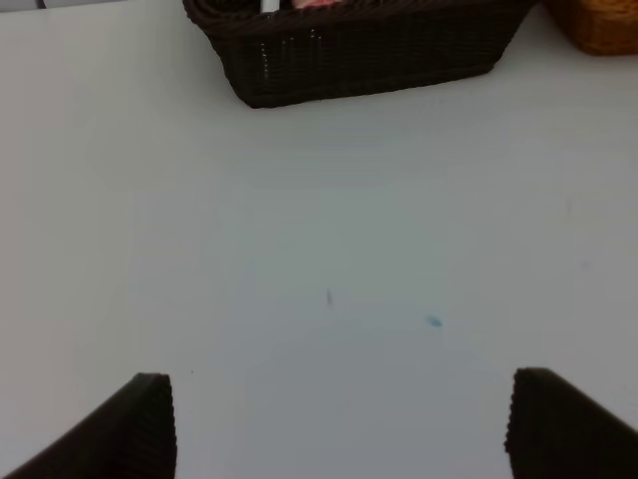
**Give the horizontal offset in the image from the fingertips to the dark basket at (353,47). Answer in mm.**
Right by 22 mm.

**How far into the scene is the dark basket at (353,47), counting from the camera, in mm?**
487 mm.

